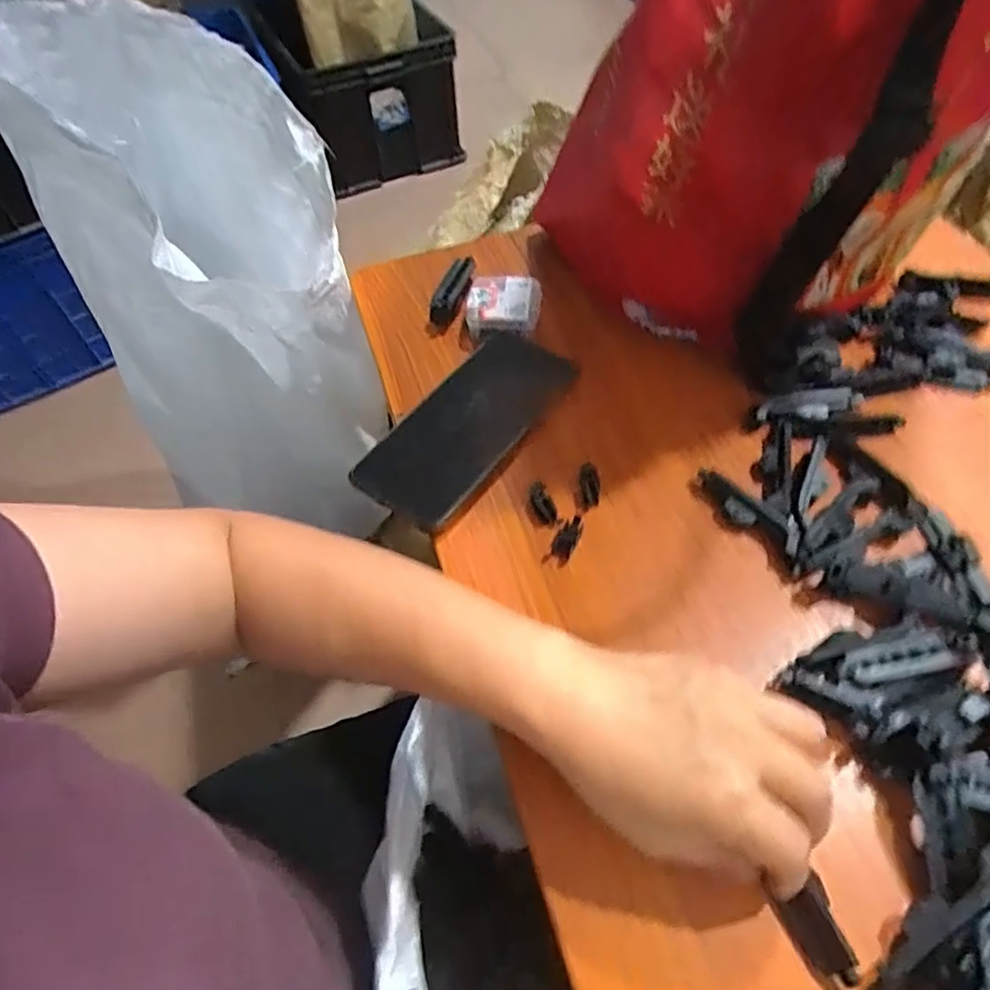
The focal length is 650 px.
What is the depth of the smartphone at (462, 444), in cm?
43.4
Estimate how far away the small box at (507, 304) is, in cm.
48.9
